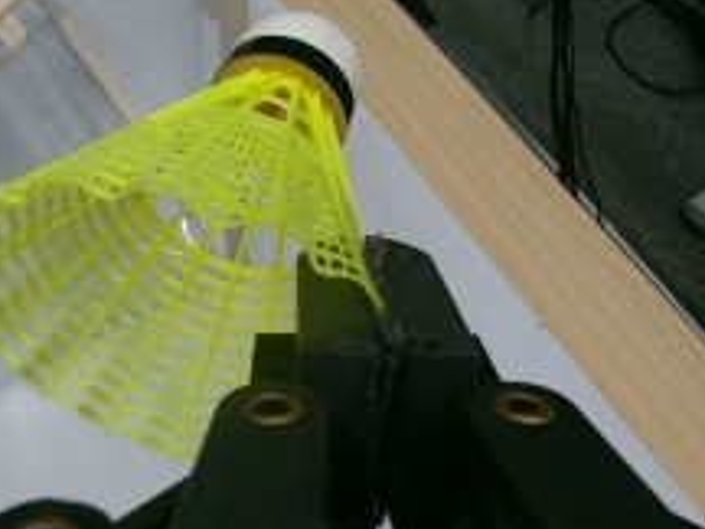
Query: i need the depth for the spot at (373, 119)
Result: about 42.5 cm
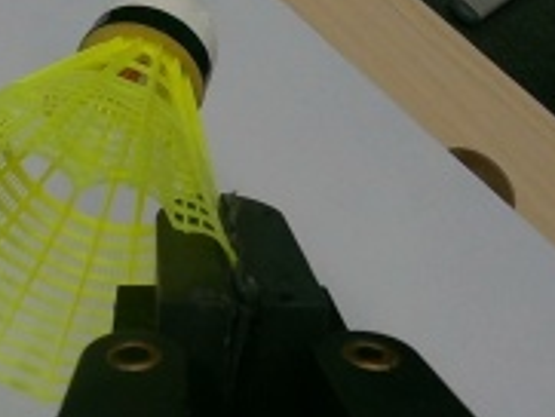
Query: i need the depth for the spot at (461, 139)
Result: about 38.9 cm
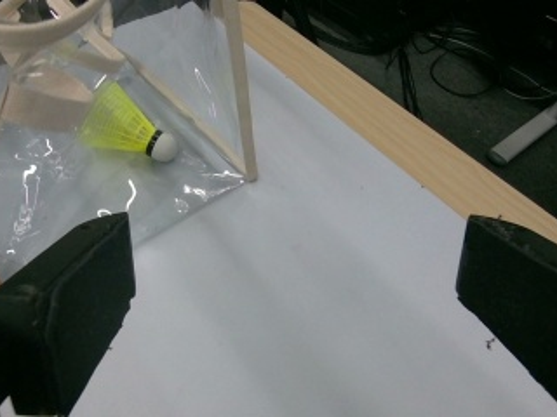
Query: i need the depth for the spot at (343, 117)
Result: about 43.9 cm
